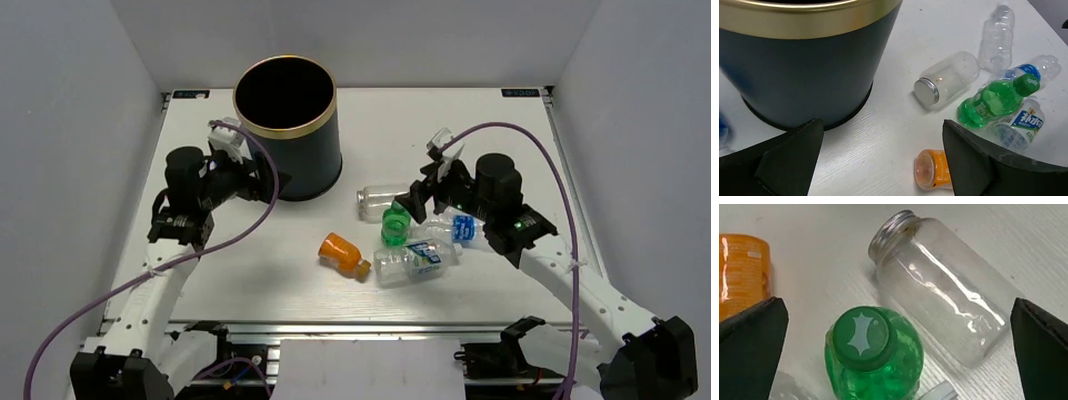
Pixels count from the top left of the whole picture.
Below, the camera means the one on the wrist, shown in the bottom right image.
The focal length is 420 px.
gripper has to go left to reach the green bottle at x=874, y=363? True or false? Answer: True
